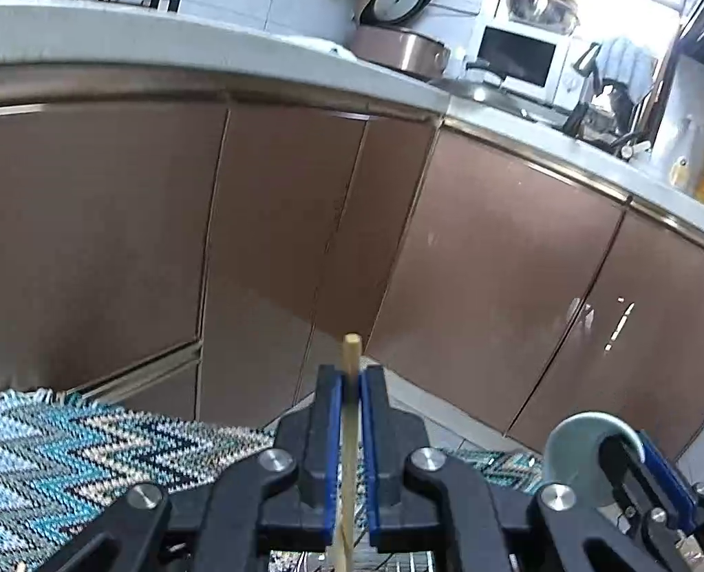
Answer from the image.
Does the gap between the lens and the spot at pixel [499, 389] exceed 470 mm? Yep
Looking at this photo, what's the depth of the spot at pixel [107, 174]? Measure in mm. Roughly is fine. Depth: 317 mm.
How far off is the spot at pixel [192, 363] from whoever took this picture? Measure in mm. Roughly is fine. Somewhere near 546 mm.
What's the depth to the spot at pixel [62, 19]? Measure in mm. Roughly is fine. About 204 mm from the camera.
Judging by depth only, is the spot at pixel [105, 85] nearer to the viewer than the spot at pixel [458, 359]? Yep
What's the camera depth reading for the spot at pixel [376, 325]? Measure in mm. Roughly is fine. Its depth is about 1114 mm.
